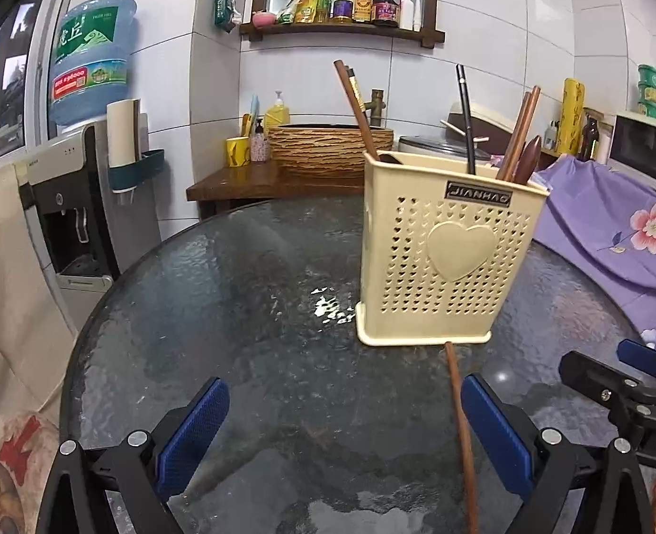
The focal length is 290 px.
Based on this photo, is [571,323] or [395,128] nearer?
[571,323]

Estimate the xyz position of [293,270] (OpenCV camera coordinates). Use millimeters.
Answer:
(-43, 4, 363)

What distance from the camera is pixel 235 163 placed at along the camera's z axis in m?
0.97

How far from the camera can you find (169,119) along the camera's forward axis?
694mm

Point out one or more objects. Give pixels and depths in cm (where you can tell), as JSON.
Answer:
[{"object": "purple flowered cloth", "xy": [630, 240]}, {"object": "water dispenser", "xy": [85, 164]}, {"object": "loose wooden chopstick", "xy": [465, 448], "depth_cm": 15.2}, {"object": "microwave", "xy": [654, 155]}, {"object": "round glass table", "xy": [232, 317]}, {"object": "woven basin", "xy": [330, 148], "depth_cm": 70.8}]

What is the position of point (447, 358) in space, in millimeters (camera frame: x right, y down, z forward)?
(105, 79, 230)

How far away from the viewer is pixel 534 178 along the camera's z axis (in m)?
0.64

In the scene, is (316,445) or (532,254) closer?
(316,445)

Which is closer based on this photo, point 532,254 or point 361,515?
point 361,515

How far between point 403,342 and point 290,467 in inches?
5.75

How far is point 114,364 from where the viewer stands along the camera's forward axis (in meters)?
0.21

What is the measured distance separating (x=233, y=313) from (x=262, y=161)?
85.3cm

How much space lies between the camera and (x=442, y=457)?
0.15 metres

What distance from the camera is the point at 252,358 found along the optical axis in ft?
0.77

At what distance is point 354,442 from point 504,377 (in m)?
0.15

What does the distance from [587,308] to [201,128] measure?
40.96 inches

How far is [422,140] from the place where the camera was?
0.77 meters

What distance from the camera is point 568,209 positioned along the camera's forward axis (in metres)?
0.62
